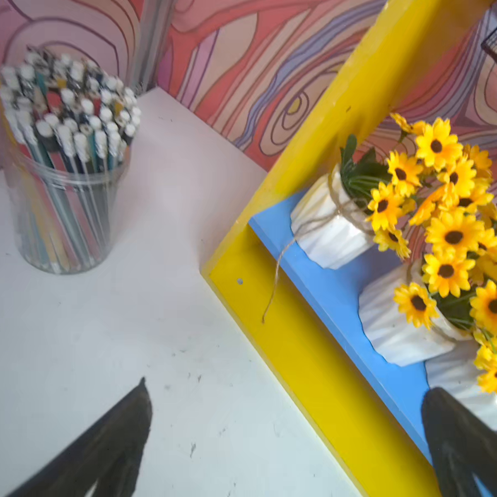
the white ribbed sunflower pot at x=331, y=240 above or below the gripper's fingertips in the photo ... above
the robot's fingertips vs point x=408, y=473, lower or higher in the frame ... higher
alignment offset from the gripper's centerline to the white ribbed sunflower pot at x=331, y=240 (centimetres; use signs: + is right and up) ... [4, -3]
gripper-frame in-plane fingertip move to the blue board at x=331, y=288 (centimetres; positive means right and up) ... [5, -9]
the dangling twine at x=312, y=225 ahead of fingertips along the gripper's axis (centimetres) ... 19
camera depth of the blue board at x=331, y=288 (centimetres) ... 30
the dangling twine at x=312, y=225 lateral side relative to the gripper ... right
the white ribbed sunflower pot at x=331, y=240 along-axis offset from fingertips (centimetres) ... 18
